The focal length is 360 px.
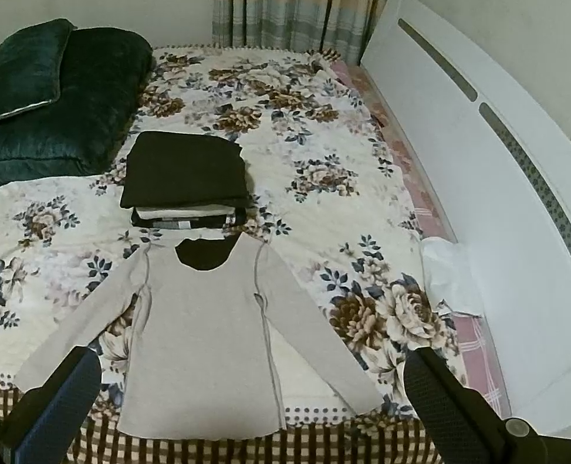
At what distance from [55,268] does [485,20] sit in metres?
1.459

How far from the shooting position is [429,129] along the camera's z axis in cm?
119.7

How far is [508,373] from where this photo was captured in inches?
29.55

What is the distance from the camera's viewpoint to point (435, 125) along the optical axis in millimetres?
1164

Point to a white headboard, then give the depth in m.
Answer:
(519, 198), 0.803 m

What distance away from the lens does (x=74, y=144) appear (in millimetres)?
917

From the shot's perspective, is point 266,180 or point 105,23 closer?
point 266,180

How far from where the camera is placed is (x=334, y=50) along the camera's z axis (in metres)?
1.743

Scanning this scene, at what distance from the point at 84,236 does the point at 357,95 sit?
3.771 ft

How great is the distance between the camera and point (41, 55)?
0.996 metres

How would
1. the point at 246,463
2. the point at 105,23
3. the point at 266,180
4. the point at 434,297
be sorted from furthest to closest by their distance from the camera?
the point at 105,23, the point at 266,180, the point at 434,297, the point at 246,463

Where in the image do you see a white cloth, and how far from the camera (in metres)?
(449, 274), 0.896 metres

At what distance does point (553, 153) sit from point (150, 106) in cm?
129.3

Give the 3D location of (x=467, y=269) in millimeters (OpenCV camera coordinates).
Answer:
(517, 101, 926)

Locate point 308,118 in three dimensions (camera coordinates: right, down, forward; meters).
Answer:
(0.087, -0.406, 1.253)

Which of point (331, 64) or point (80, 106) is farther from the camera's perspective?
point (331, 64)

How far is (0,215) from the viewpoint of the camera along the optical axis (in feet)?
2.762

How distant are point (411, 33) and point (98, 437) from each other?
5.577ft

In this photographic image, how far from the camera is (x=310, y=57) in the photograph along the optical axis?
1589 millimetres
